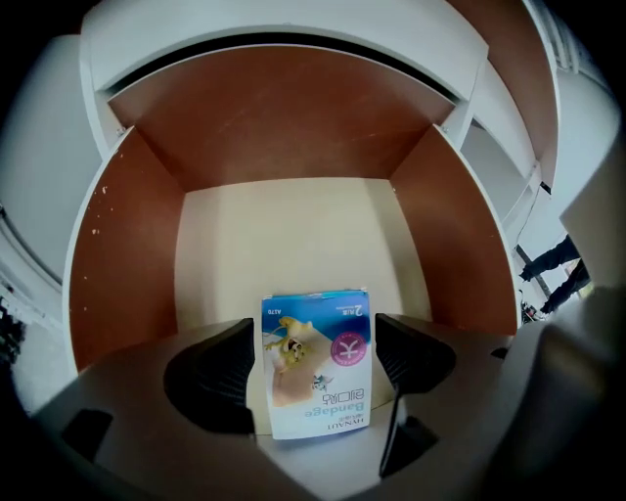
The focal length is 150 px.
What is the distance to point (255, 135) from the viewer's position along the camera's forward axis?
0.382ft

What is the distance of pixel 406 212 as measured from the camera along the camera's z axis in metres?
0.181

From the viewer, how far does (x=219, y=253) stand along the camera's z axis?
0.473 feet

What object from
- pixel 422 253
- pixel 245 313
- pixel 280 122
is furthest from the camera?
pixel 422 253

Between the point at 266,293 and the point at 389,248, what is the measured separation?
0.145 meters

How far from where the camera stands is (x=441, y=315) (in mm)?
132

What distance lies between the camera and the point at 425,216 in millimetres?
150

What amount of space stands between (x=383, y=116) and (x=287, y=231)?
0.152 meters

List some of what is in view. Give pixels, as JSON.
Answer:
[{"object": "small blue-and-white bandage box", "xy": [316, 364]}, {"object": "open desk drawer", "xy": [128, 255]}]

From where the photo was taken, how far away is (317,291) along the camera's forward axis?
5.55 inches

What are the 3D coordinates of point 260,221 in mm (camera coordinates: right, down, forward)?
(-58, -28, 154)

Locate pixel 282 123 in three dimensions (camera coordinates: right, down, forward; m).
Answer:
(-0.029, -0.113, 0.110)

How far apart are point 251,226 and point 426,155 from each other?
0.216 m

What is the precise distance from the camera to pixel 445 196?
12.0cm

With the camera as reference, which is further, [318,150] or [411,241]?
[411,241]

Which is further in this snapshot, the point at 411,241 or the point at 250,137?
the point at 411,241

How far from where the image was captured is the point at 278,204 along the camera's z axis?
16.2cm

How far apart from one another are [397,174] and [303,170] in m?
0.134
